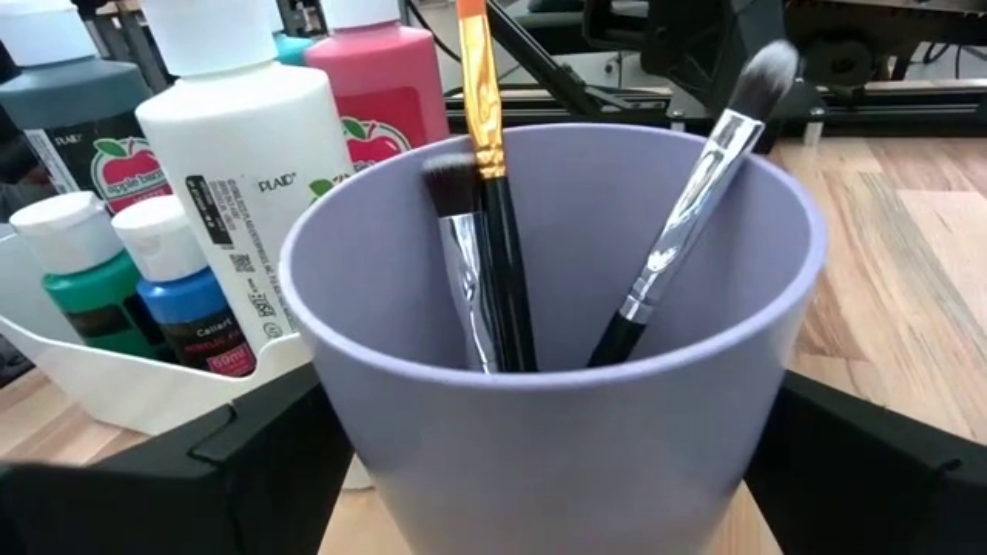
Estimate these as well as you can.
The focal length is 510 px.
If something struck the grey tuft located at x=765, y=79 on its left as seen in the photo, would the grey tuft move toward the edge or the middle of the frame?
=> the edge
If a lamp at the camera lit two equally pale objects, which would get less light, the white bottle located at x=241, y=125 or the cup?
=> the white bottle
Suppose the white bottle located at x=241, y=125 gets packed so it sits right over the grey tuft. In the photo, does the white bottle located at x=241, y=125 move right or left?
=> right
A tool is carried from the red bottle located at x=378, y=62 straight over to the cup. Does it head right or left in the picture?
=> right
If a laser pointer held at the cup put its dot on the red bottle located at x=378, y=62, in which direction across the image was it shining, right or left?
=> left
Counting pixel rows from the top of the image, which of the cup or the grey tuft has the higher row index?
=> the cup
